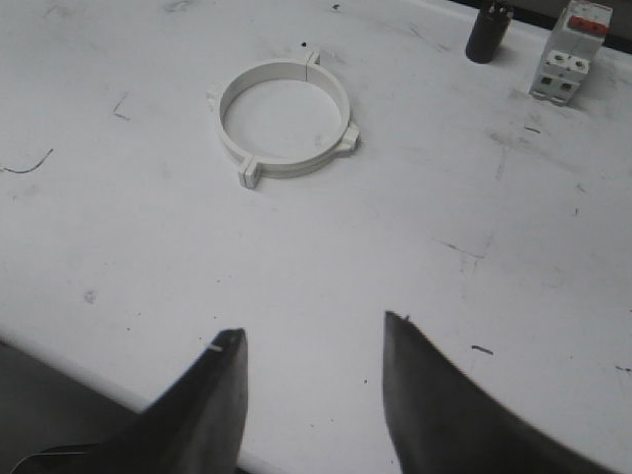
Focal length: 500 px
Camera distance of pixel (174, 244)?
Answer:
Depth: 40.0 centimetres.
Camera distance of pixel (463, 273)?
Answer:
Depth: 39.2 centimetres.
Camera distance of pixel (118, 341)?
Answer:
Depth: 36.3 centimetres.
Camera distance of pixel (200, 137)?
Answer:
Depth: 44.8 centimetres.
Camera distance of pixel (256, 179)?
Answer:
Depth: 42.3 centimetres.
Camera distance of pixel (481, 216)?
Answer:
Depth: 41.5 centimetres.
